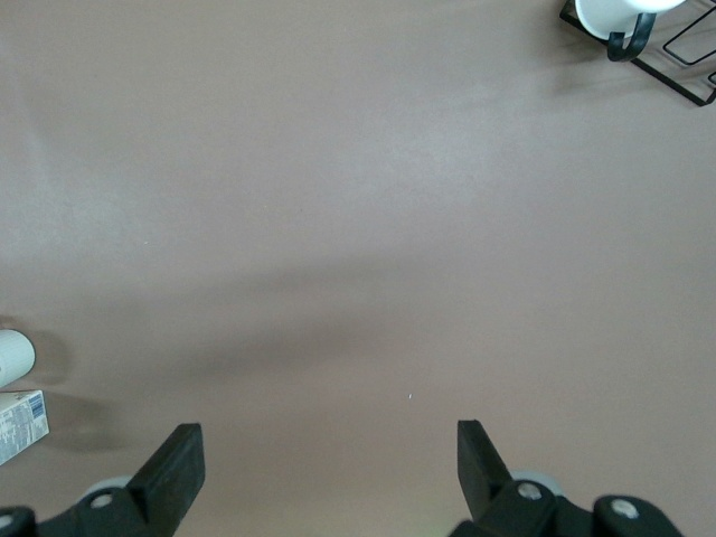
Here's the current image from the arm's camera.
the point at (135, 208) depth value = 60.7 cm
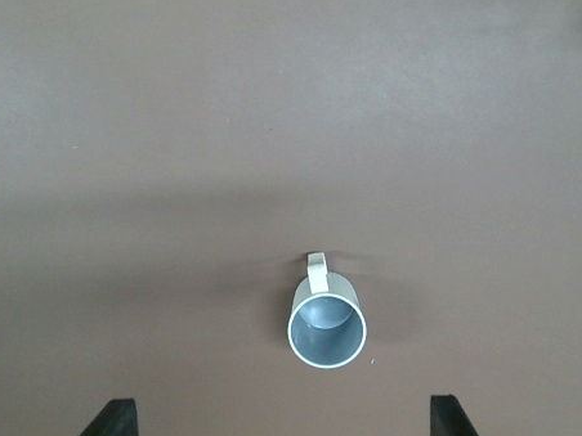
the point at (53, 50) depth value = 57.2 cm
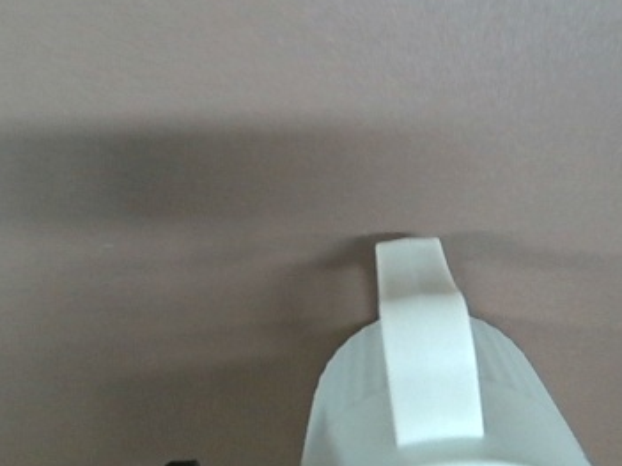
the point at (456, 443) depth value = 13.3 cm
